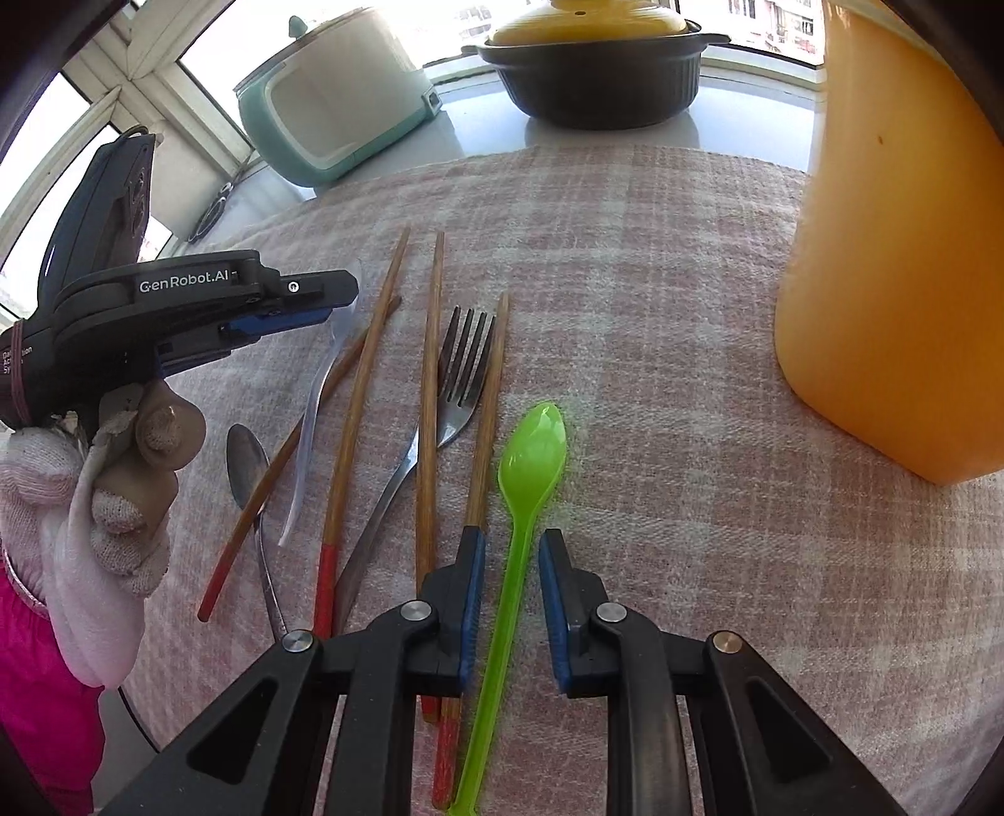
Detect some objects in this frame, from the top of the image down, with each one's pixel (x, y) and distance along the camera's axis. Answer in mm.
1. metal fork: [462, 363], 159 mm
2. metal spoon: [246, 459], 173 mm
3. green plastic spoon: [531, 465], 130 mm
4. wooden chopstick: [341, 477], 157 mm
5. wooden chopstick: [263, 489], 169 mm
6. wooden chopstick: [425, 507], 141 mm
7. wooden chopstick: [450, 712], 111 mm

